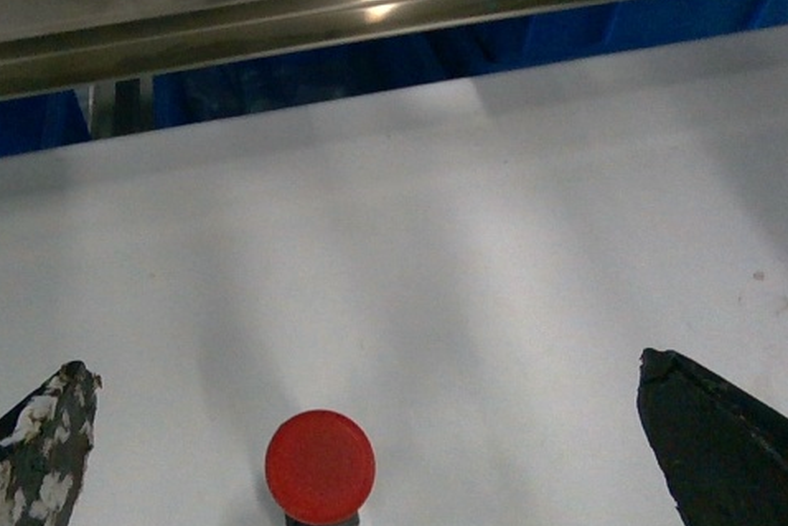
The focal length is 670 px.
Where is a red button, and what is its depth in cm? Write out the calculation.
Pixel: (318, 455)
Opposite edges: (320, 411), (320, 525)
Size in pixels = 525 - 411 = 114 px
Real size ≈ 3.7 cm
Distance from the camera = focal length × real size / size in pixels = 670 × 3.7 / 114 = 21.7 cm
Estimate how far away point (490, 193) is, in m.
0.381
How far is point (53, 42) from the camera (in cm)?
33.2
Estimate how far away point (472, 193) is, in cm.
38.1
